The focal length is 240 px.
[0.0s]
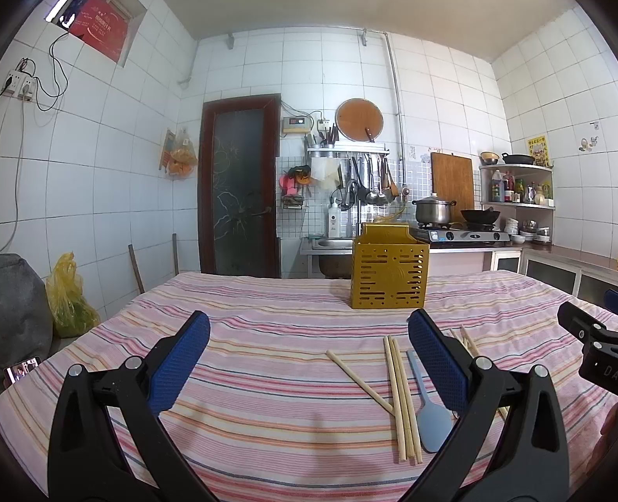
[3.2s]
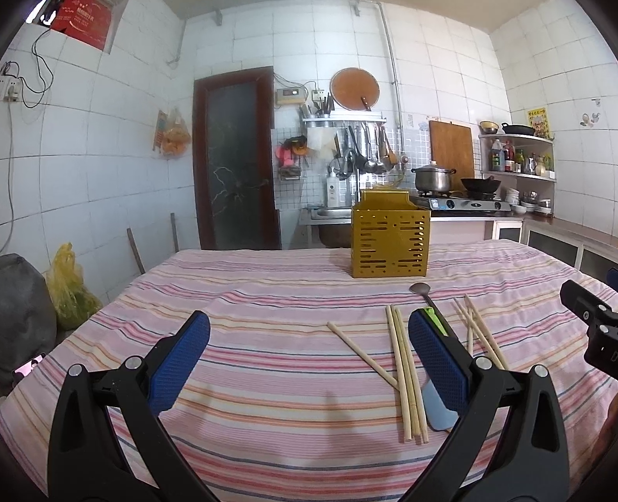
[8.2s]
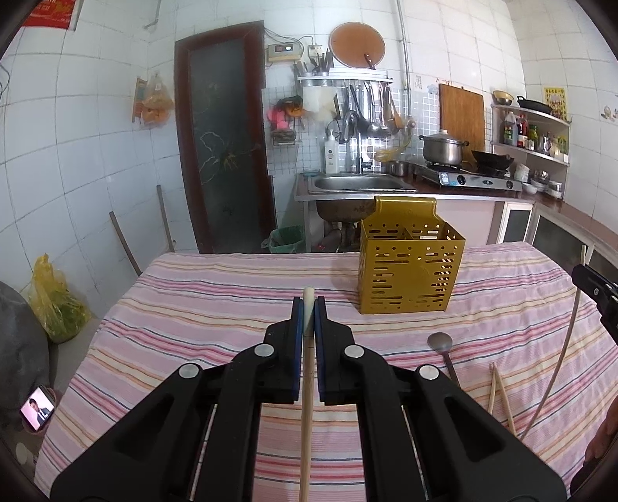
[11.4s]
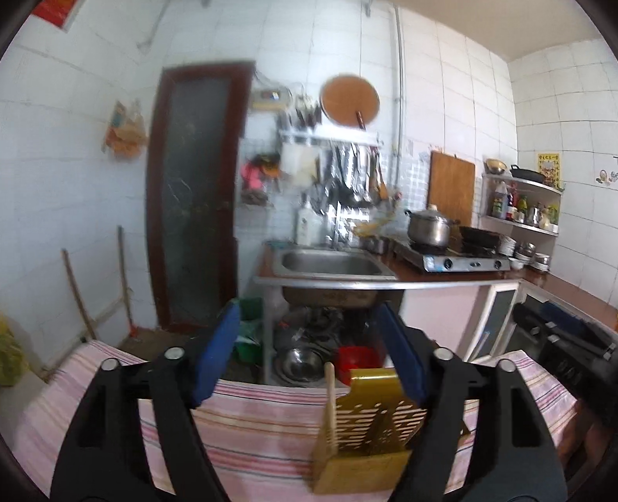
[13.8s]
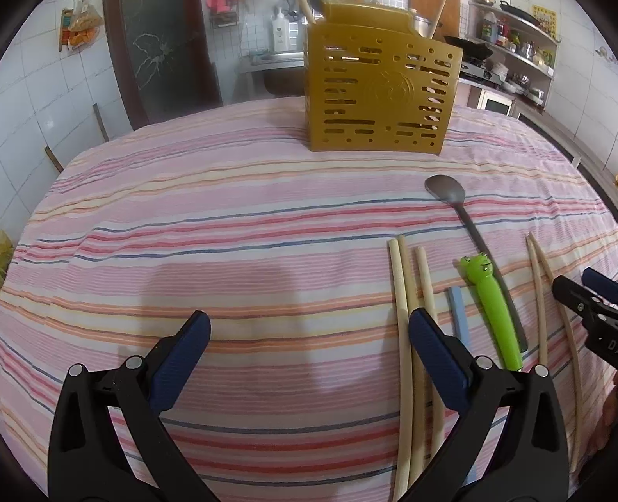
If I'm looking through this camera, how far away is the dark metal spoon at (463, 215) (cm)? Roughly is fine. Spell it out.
sixteen centimetres

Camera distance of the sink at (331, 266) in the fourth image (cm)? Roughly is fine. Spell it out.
one hundred eight centimetres

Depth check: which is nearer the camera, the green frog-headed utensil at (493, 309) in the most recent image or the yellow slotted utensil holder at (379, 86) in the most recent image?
the green frog-headed utensil

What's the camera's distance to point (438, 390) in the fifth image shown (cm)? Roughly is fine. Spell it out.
seven centimetres

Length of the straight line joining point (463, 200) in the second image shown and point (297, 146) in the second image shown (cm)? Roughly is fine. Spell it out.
one hundred twelve centimetres

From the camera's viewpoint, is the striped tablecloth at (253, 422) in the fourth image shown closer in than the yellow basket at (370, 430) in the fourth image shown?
no

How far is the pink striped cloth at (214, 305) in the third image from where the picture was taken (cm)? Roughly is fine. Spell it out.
thirty-eight centimetres

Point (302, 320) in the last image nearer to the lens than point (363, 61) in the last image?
yes

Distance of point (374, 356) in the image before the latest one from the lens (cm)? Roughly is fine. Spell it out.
one hundred sixteen centimetres

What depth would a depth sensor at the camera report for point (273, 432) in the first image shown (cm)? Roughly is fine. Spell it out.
seventeen centimetres

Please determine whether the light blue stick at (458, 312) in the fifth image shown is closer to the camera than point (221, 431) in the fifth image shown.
no

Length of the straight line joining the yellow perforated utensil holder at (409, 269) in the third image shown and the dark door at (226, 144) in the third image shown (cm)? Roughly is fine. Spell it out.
one hundred fifty-one centimetres

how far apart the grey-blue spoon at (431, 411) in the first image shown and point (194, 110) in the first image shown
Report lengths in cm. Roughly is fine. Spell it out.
two hundred twenty-two centimetres

